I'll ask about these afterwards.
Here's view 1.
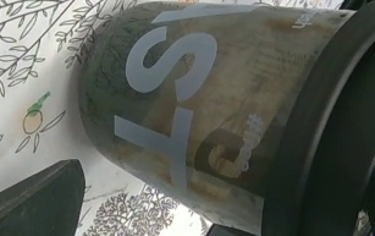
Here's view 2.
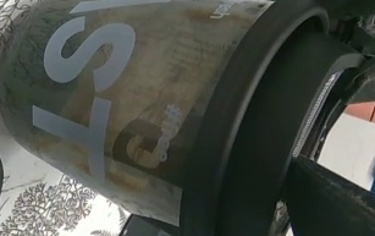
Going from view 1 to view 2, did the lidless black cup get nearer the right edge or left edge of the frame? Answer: left edge
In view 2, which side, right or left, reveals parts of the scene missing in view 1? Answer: right
